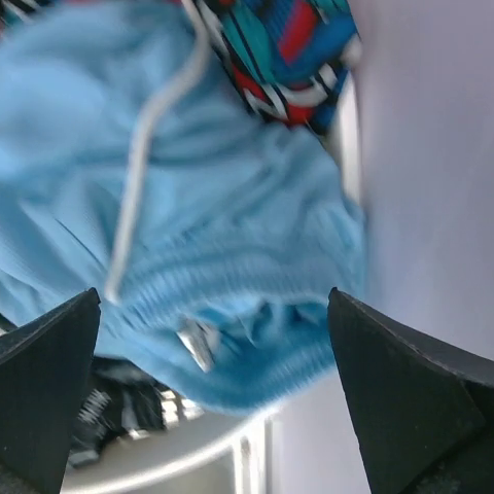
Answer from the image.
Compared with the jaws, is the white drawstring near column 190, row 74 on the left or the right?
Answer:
To bring the tool in line with the white drawstring near column 190, row 74, nudge it left.
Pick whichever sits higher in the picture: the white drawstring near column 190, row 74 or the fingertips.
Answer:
In the picture, the white drawstring near column 190, row 74 appears higher than the fingertips.
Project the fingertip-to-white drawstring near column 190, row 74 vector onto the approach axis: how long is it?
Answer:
Looking down the gripper's axis, the fingertips are behind the white drawstring near column 190, row 74 by 11.6 centimeters.
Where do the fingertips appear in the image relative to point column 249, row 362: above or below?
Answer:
In the image, the fingertips are above point column 249, row 362.
